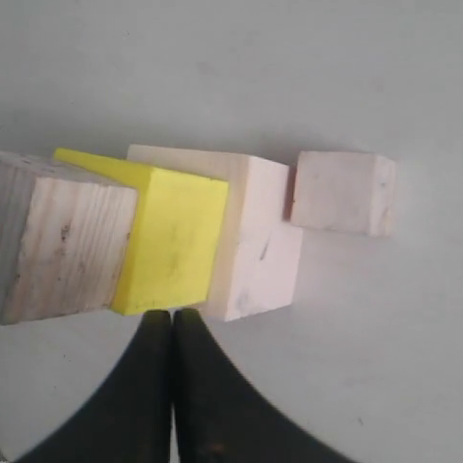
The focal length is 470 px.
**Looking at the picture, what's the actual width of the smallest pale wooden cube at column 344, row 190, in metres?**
0.051 metres

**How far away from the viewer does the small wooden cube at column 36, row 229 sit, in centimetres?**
15.1 centimetres

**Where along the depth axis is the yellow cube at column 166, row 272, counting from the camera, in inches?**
7.9 inches

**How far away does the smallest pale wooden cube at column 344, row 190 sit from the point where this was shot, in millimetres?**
232 millimetres

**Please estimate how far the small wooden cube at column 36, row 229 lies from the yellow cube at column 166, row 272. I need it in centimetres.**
6.7 centimetres

